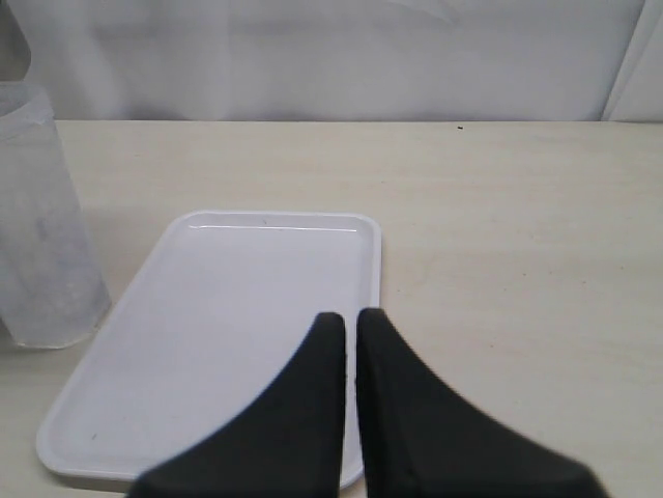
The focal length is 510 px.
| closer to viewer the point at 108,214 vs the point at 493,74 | point at 108,214 |
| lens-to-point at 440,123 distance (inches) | 27 |
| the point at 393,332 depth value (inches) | 4 |
